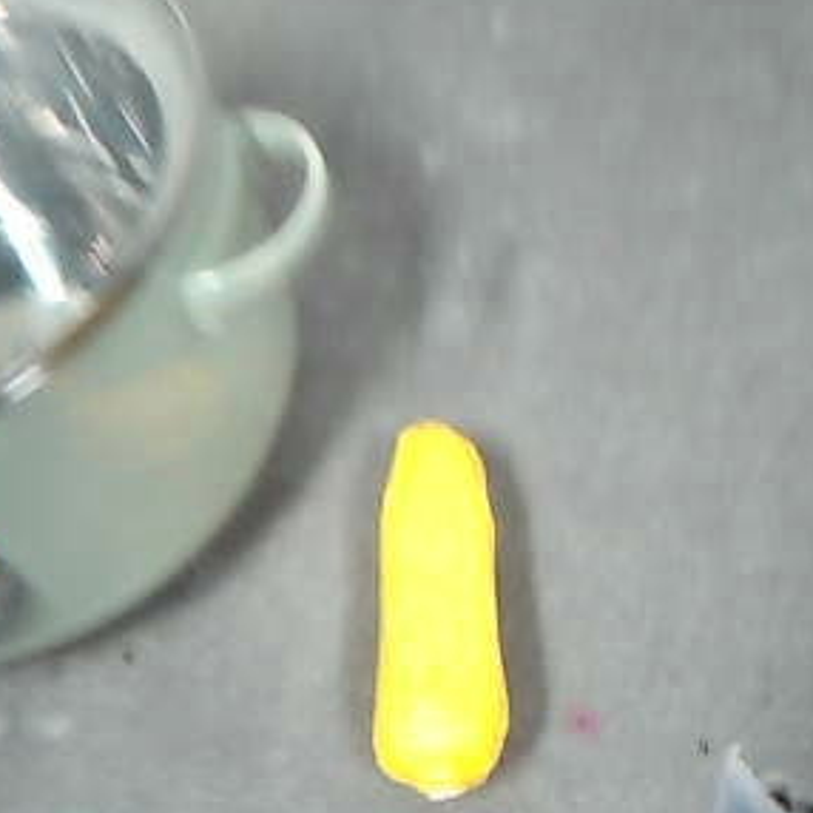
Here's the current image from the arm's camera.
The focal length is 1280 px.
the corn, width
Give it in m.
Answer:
0.039 meters.
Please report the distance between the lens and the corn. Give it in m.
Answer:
0.397 meters.
